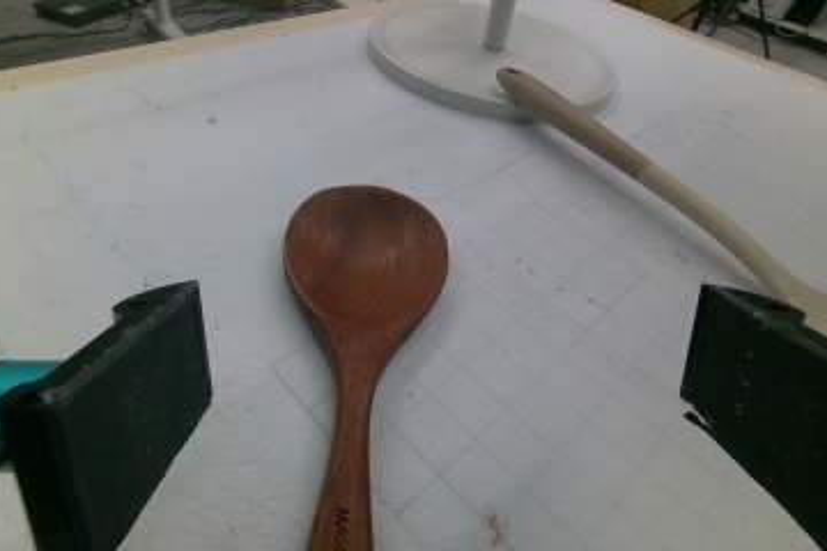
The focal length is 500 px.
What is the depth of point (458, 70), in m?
0.374
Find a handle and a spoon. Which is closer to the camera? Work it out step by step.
Handle: at (529, 90), depth ≈ 33.1 cm
Spoon: at (366, 253), depth ≈ 23.3 cm
Compare the depths: 23.3 < 33.1
Closer to the camera: spoon
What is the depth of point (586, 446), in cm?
18.3
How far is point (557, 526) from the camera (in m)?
0.162
